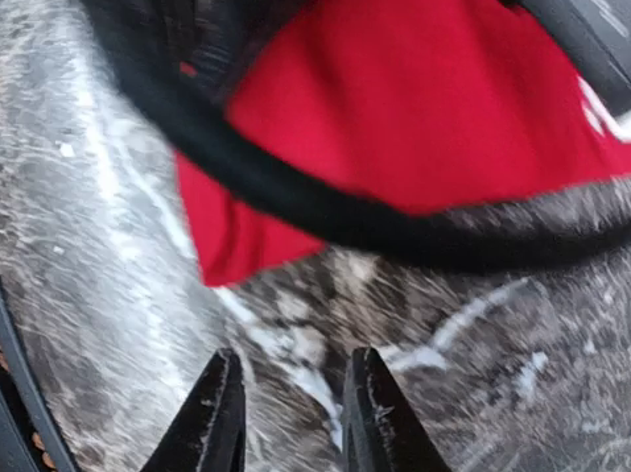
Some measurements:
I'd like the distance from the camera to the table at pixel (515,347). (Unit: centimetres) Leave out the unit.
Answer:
15.1
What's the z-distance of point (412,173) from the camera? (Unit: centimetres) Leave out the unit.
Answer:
13.9
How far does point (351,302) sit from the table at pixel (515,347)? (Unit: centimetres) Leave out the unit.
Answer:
6.5
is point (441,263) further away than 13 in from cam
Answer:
No.
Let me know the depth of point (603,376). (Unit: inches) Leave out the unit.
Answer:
6.1
